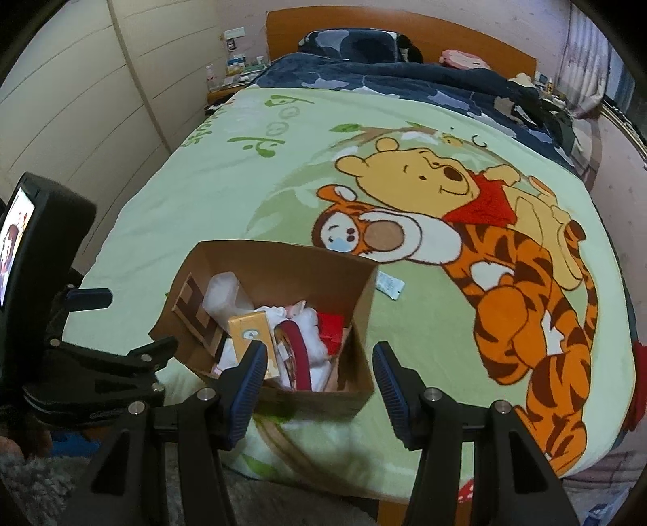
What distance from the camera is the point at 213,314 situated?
30.6 cm

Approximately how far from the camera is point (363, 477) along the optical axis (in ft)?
0.847

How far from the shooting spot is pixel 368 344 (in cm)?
35.6

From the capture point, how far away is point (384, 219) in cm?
46.4

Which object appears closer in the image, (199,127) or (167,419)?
(167,419)

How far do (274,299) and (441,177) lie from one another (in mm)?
477

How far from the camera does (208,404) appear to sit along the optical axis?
0.253 ft

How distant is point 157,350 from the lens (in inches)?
5.41

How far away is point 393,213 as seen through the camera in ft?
1.539

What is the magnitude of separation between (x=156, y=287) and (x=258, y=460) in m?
0.367

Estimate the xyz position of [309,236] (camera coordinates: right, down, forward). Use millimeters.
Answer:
(-16, -78, 456)

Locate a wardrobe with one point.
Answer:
(81, 101)

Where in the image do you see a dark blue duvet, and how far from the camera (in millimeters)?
(404, 81), 849 millimeters

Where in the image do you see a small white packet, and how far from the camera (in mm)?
[389,285], 392 mm

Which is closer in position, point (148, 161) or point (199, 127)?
point (199, 127)

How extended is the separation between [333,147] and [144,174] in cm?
112.8

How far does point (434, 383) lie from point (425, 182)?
0.425 metres

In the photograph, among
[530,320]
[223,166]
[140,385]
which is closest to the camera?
[140,385]

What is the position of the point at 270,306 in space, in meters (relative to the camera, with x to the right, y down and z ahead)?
(-0.070, 0.039, 0.359)

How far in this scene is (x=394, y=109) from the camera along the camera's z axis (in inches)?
26.58
